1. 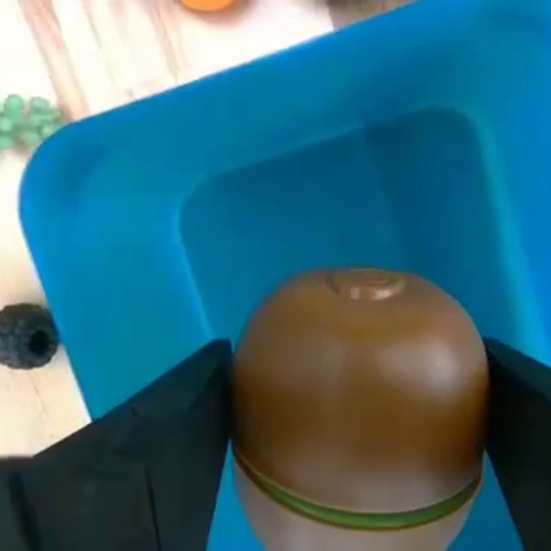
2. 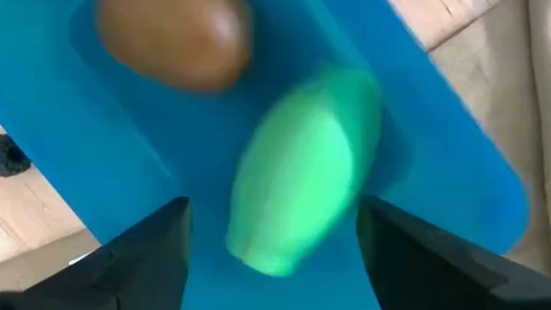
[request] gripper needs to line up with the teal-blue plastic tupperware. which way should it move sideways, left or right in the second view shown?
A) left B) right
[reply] A
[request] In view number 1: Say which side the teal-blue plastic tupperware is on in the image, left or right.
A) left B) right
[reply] B
